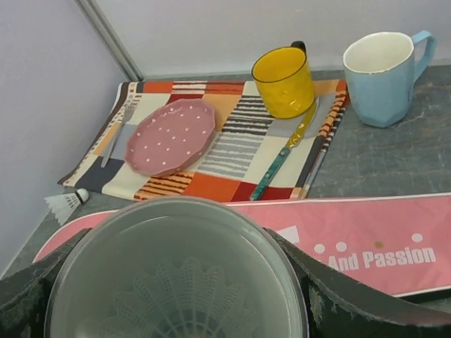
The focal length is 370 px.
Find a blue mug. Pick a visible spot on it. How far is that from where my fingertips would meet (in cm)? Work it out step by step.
Where the fingertips would meet: at (178, 238), depth ≈ 14.9 cm
Blue mug: at (382, 70), depth ≈ 45.0 cm
Ahead = object depth − fingertip depth = 45.0 − 14.9 = 30.1 cm
Right of the fingertips ≈ 24.5 cm
Down from the fingertips ≈ -16.2 cm
Total distance = √(ahead² + right² + down²) = √(30.1² + 24.5² + (-16.2)²) = 42.1 cm
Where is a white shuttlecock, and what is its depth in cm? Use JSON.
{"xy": [63, 205], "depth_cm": 74.8}
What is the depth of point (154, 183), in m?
0.68
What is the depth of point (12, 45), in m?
0.75
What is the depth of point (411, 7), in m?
0.55
